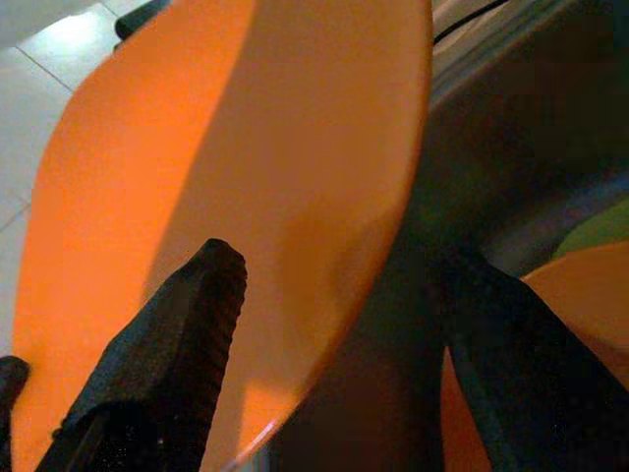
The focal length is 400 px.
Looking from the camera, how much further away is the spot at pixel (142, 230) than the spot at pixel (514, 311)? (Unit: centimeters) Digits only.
11.9

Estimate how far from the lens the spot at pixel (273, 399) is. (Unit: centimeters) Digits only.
10.6

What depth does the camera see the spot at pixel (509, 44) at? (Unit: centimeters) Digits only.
29.8

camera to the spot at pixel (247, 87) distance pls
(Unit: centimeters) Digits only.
17.8

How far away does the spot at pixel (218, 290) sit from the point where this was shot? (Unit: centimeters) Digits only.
8.3

